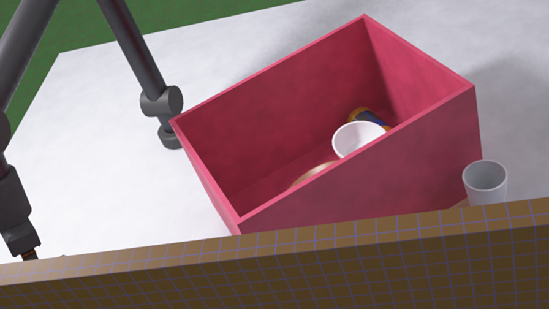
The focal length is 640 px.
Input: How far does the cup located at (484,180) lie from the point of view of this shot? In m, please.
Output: 1.010 m
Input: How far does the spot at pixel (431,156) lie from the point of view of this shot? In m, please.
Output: 0.976 m
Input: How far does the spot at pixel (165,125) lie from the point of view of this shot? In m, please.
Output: 1.370 m
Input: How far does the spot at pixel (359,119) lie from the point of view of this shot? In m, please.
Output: 1.205 m
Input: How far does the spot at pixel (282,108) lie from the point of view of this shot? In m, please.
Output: 1.180 m
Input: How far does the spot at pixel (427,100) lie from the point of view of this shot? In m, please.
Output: 1.090 m
